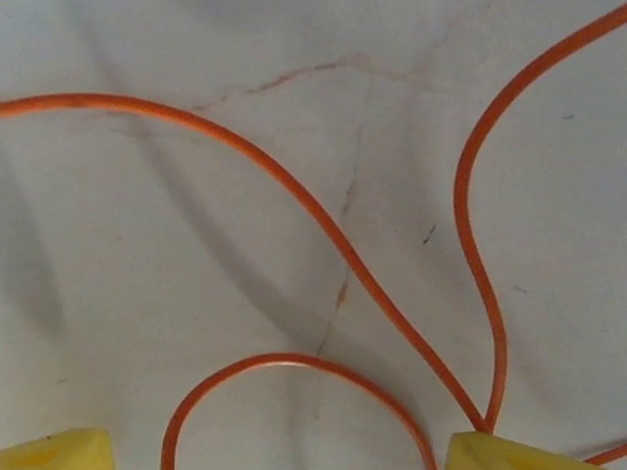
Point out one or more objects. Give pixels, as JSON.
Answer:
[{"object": "loose orange cable", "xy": [99, 99]}]

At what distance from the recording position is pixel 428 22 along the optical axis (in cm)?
7.9

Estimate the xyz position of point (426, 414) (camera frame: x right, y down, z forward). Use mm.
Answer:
(20, 31, 102)

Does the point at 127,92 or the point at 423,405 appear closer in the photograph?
the point at 127,92

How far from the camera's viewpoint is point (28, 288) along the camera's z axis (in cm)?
8.3

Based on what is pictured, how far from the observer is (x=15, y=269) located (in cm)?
8.2

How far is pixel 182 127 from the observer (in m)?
0.079

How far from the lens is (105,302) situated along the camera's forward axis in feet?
0.281

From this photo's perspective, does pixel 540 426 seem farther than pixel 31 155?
Yes

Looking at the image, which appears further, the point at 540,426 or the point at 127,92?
the point at 540,426

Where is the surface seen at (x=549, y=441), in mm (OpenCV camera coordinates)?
(43, 38, 108)

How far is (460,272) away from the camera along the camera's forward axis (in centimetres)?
9.3

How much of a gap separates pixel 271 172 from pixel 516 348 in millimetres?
52

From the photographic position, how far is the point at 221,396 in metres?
0.094

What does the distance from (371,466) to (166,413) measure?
38 millimetres

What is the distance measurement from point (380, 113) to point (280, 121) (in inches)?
0.55

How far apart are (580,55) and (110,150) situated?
0.066 m

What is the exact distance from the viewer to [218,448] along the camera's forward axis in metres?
0.098
